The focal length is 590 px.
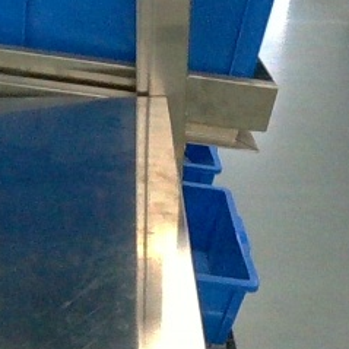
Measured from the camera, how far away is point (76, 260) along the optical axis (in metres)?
0.450

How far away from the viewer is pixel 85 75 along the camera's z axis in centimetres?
78.9

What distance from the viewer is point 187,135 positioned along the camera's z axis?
0.868 m

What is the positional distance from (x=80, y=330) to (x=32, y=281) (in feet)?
0.214

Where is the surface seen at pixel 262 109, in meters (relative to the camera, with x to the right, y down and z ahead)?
(0.121, -0.091, 0.836)

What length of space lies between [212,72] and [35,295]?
0.510 m

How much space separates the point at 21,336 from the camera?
375mm

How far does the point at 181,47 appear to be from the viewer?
28.68 inches

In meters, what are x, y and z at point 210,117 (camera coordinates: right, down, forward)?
(0.050, -0.080, 0.840)

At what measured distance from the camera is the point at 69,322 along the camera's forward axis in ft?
1.275

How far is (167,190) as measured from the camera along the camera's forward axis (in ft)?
1.826

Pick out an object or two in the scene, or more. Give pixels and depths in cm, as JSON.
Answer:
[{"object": "small blue bin", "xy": [216, 244], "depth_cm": 131.5}]

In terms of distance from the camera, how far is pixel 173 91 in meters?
0.756
